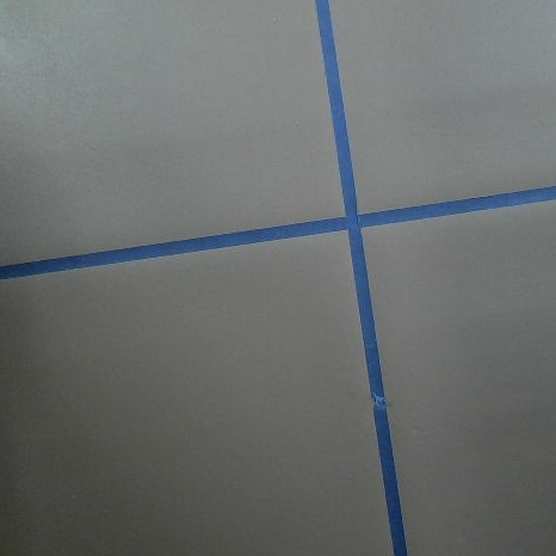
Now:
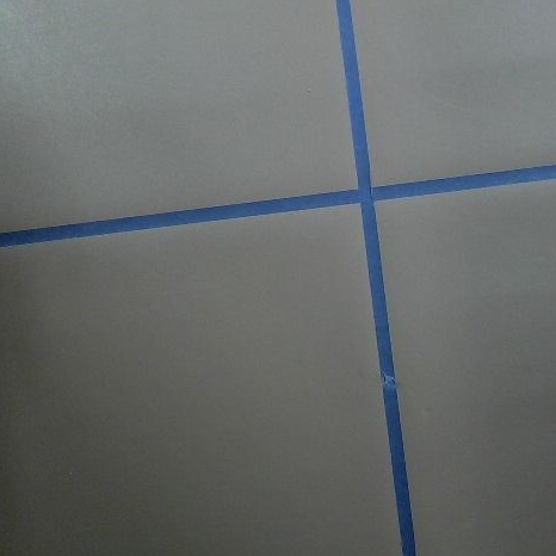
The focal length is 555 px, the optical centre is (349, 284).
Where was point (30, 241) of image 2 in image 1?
[32, 273]
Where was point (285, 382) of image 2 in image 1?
[279, 404]
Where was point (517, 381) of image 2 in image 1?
[503, 399]
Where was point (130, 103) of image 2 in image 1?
[126, 139]
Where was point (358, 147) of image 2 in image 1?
[345, 176]
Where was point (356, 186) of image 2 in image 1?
[343, 214]
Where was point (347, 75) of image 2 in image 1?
[333, 108]
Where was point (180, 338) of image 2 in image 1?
[177, 363]
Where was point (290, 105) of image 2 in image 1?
[279, 138]
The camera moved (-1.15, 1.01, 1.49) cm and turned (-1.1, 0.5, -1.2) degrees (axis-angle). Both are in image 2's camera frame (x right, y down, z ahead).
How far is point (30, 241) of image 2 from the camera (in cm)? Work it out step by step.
Match in image 1: (32, 273)
Lens distortion: small
Without the rotation = (32, 273) rotated by (1.1, -0.5, 1.2) degrees = (26, 256)
Disparity in y = 256 - 241 = 15 px
Pixels from centre = 256 - 284 = -28 px
Depth = (focal length · move down - pixels from centre · move ahead) / disparity = (555 · 1.01 - (-28) · 1.49) / 15 = (560.55 - (-41.72)) / 15 = 602.27 / 15 = 40.2 cm
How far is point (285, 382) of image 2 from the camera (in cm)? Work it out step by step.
Match in image 1: (279, 404)
Lens distortion: small
Without the rotation = (279, 404) rotated by (1.1, -0.5, 1.2) degrees = (272, 391)
Disparity in x = 272 - 285 = -13 px
Pixels from centre = 272 - 349 = -77 px
Depth = (focal length · move right - pixels from centre · move ahead) / disparity = (555 · (-1.15) - (-77) · 1.49) / (-13) = (-638.25 - (-114.73)) / (-13) = -523.52 / (-13) = 40.3 cm
